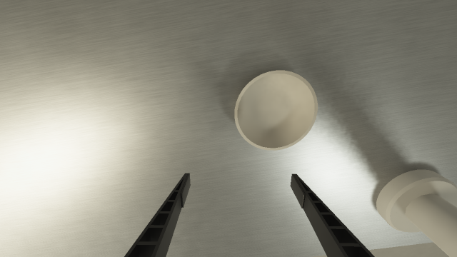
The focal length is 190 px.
- To get the tool pointing straight at the point at (122, 203), which way do I go and by how much?
- 154mm to the left and 89mm down.
- How much up or down, in gripper terms, separates the jaws' aim from the bowl seen at (275, 110)?
- 42mm up.
- Check whether the point at (384, 133) sits less than 460mm away from the jaw tips. (yes/no)
- Yes.
- How deep is the bowl seen at (275, 110) relative to the fingertips, in the gripper's pointing direction?
- 70mm.
- Work out how much the end effector should move sideways and vertically to point at the point at (160, 121).
- 88mm to the left and 28mm up.
- Should the jaws be shifted right to match up with the bowl seen at (275, 110)? (yes/no)
- Yes.
- How far forward is the point at (160, 121), measured from the fingertips along where the gripper points?
- 73mm.
- If the end effector travels 120mm straight along where it's pointed, does it stop short of the point at (122, 203)? (yes/no)
- No.
